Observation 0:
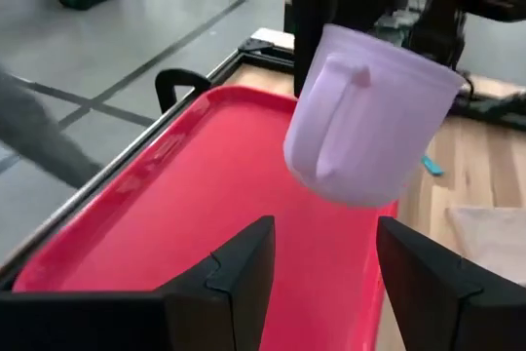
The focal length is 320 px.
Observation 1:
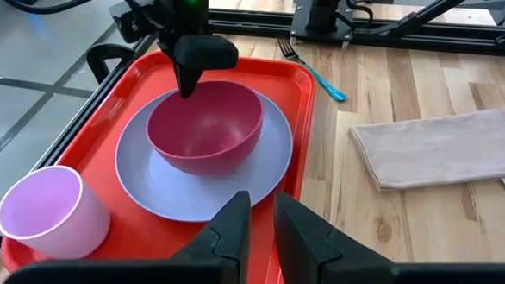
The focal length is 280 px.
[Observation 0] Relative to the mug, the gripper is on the left.
